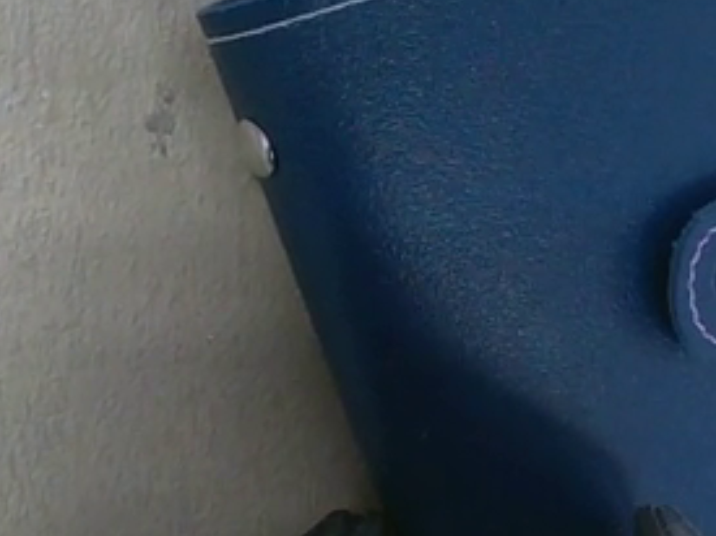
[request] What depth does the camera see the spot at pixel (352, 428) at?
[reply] About 14.2 centimetres.
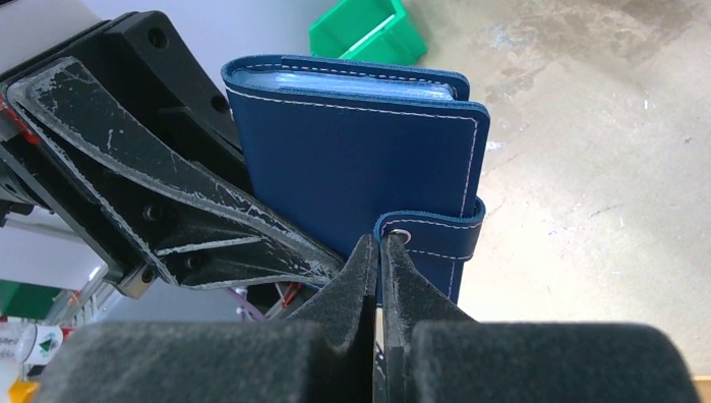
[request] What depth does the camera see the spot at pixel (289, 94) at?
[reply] About 12.4 centimetres.
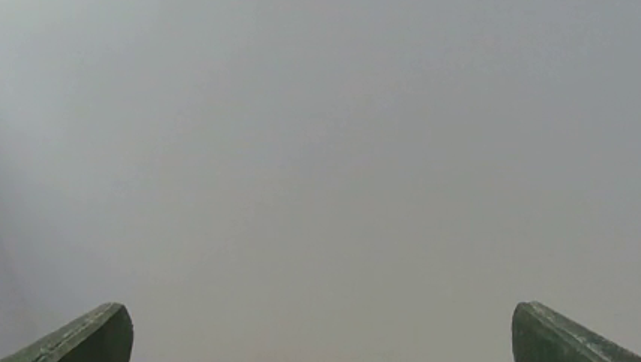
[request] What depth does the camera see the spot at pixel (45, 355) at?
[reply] About 10.6 centimetres.
